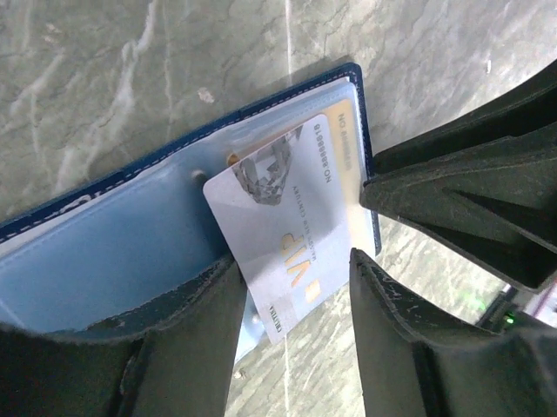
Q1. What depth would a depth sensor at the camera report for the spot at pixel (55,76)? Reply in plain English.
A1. The spot at pixel (55,76) is at a depth of 4 inches.

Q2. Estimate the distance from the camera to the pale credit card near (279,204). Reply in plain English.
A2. Seen from the camera, the pale credit card near (279,204) lies at a depth of 6 inches.

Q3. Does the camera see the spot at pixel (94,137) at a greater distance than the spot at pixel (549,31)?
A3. no

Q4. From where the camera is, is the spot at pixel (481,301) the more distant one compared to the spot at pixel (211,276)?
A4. yes

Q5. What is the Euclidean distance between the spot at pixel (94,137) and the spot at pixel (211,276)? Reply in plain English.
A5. The real-world distance between the spot at pixel (94,137) and the spot at pixel (211,276) is approximately 2 inches.

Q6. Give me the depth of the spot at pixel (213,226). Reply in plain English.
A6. The depth at the spot at pixel (213,226) is 5 inches.

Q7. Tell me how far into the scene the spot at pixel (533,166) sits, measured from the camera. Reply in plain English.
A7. The estimated depth of the spot at pixel (533,166) from the camera is 5 inches.

